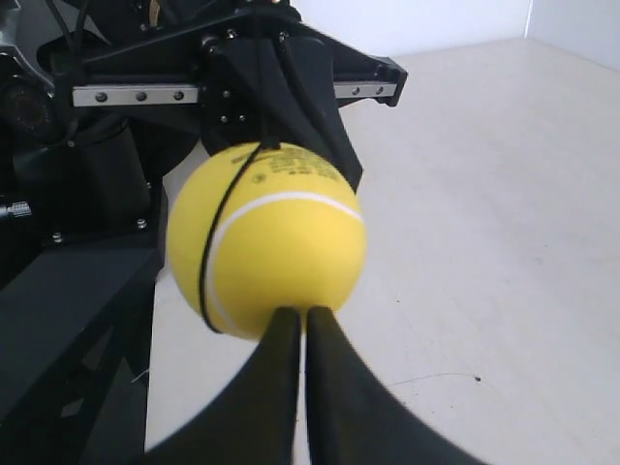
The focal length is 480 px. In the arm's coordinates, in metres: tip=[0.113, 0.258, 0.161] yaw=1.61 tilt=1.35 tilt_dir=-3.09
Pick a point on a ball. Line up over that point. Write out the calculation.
Ball: pixel (266, 243)
Where the gripper would land: (306, 338)
Gap right in the picture ≈ -0.008 m
Gap up in the picture ≈ 0.009 m
Picture right, in the arm's axes = (cos(yaw), sin(yaw)) = (cos(1.61), sin(1.61)) = (-0.039, 0.999)
Picture up, in the arm's axes = (-sin(yaw), cos(yaw)) = (-0.999, -0.039)
Move = gap right * picture right + gap up * picture up = -0.008 * (-0.039, 0.999) + 0.009 * (-0.999, -0.039) = (-0.009, -0.008) m
New position = tip + move = (0.113, 0.258) + (-0.009, -0.008) = (0.104, 0.250) m
Length of the move = sqrt((-0.009)^2 + (-0.008)^2) = 0.012 m
Lined up before moving (within 0.02 m)? 0.012 < 0.02, so yes
